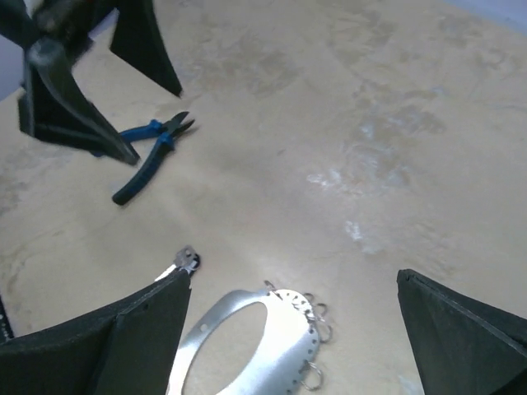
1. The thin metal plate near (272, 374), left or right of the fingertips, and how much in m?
0.021 m to the left.
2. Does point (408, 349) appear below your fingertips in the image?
Yes.
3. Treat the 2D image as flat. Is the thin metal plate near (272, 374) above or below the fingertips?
Below.
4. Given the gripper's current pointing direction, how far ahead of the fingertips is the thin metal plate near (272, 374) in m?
0.028 m.
